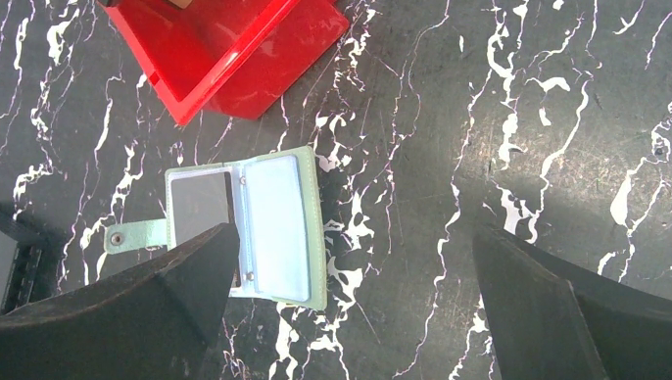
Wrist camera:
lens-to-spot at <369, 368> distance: 0.291 m
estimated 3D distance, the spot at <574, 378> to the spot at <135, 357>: 0.088 m
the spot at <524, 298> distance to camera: 0.102 m
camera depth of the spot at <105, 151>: 0.392 m
